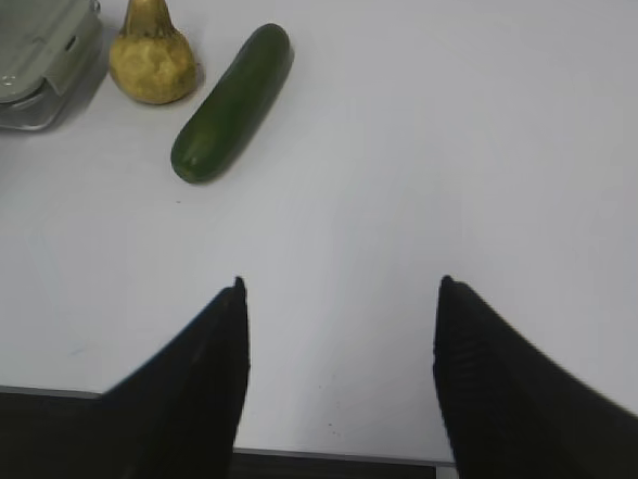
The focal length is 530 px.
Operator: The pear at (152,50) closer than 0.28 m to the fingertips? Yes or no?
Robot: No
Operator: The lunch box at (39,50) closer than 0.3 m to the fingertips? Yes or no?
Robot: No
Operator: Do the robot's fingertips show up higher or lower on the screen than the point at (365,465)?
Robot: Higher
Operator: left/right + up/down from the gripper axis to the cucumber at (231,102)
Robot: 0.079 m to the left / 0.029 m down
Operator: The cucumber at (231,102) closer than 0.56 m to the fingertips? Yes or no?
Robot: Yes
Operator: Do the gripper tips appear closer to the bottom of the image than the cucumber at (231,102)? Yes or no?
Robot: Yes
